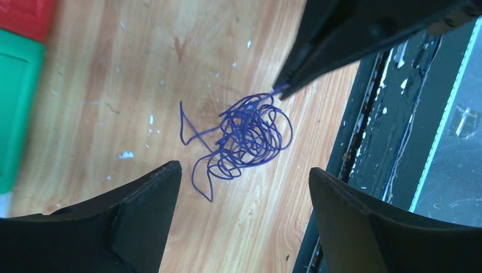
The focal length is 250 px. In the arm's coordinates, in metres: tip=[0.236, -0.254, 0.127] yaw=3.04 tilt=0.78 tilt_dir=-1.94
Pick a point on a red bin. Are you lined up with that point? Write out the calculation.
Red bin: at (25, 14)
Going straight down, the gripper lands at: (217, 142)
Gap right in the image ≈ -0.141 m
Gap up in the image ≈ 0.099 m
Image right, in the arm's axes = (cos(yaw), sin(yaw)) = (cos(3.04), sin(3.04)) = (-0.995, 0.101)
Image up, in the arm's axes = (-sin(yaw), cos(yaw)) = (-0.101, -0.995)
Move = gap right × image right + gap up × image up = -0.141 × (-0.995, 0.101) + 0.099 × (-0.101, -0.995) = (0.130, -0.113) m
Target = tip + move = (0.236, -0.254) + (0.130, -0.113) = (0.366, -0.367) m
Distance to move = √(0.130² + (-0.113)²) = 0.172 m
Lined up (within 0.02 m)? 0.172 ≥ 0.02, so no
